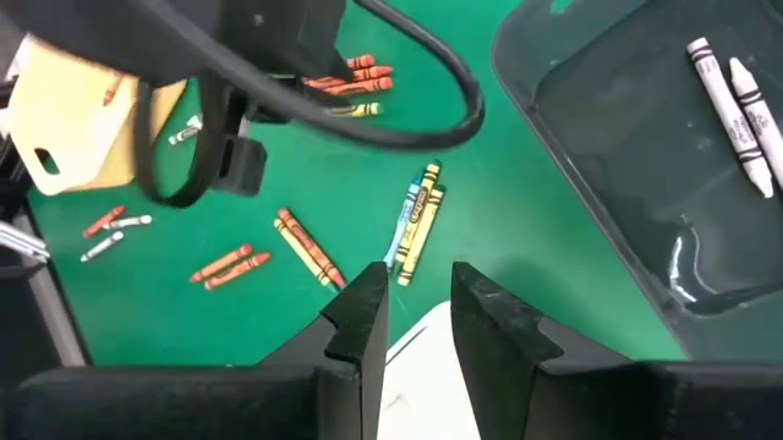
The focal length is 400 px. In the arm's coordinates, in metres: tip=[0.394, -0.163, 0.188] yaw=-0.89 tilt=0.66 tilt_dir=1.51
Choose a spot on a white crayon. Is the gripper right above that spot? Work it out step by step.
White crayon: pixel (732, 117)
Where the gripper would land: (540, 260)
Error right in the image ≈ 0.101 m
Error up in the image ≈ 0.079 m
Image right, in the arm's axes = (cos(yaw), sin(yaw)) = (cos(-0.89), sin(-0.89)) = (0.629, -0.777)
Image up, in the arm's axes = (-sin(yaw), cos(yaw)) = (0.777, 0.629)
Move = error right · image right + error up · image up = 0.101 · (0.629, -0.777) + 0.079 · (0.777, 0.629) = (0.125, -0.029) m
New position = tip + move = (0.394, -0.163) + (0.125, -0.029) = (0.519, -0.192) m
Length of the move = √(0.125² + (-0.029)²) = 0.128 m
Lined up (within 0.02 m)? 0.128 ≥ 0.02, so no
